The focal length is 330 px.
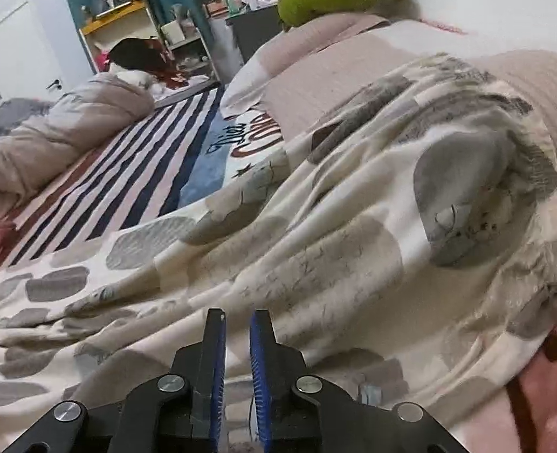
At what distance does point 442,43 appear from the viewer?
453 millimetres

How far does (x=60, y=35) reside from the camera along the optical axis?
7.530 feet

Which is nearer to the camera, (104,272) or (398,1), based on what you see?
(104,272)

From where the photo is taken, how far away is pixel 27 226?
601 mm

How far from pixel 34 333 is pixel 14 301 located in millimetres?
148

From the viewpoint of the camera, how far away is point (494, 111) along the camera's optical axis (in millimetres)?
156

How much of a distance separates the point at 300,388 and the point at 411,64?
11.49 inches

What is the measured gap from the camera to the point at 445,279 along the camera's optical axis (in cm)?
15.6

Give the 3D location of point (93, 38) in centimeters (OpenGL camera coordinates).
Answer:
(-156.8, 170.7, -227.1)

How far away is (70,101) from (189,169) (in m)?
0.79

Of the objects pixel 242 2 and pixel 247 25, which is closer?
pixel 247 25

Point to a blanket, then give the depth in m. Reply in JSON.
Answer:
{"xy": [292, 235], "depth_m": 0.194}

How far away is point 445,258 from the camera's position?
6.06 inches

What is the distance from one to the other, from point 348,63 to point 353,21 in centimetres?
22.3

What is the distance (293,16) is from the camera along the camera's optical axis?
0.75 meters

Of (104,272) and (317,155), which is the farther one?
(104,272)

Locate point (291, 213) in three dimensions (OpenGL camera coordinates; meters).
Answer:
(0.010, 0.010, -0.258)

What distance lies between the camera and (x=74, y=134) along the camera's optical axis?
36.39 inches
